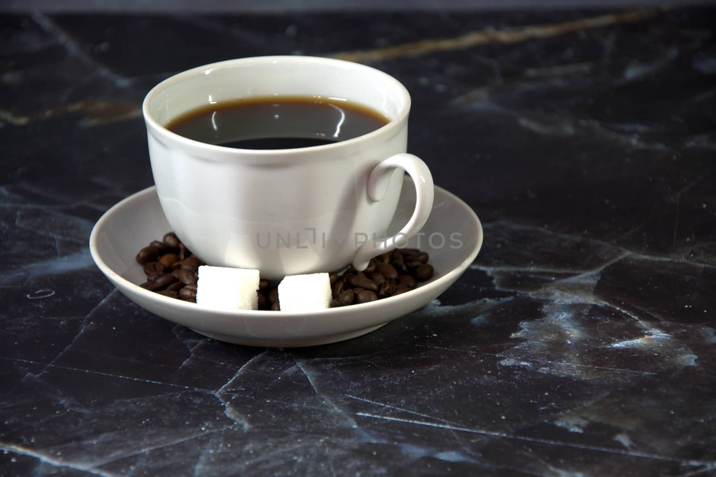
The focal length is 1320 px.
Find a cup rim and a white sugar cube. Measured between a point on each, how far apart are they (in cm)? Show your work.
Cup rim: pixel (273, 152), depth ≈ 45.7 cm
White sugar cube: pixel (227, 288), depth ≈ 47.3 cm
Offset across the image ≈ 5.1 cm
Depth offset = 47.3 - 45.7 = 1.6 cm
Total distance = √(offset across the image² + depth offset²) = √(5.1² + 1.6²) = 5.3 cm
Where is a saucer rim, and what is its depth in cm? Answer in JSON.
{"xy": [273, 314], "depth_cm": 44.8}
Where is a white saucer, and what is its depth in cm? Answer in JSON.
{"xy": [284, 326], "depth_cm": 45.4}
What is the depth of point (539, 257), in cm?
56.4
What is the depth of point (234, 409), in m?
0.454
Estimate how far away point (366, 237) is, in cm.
49.6
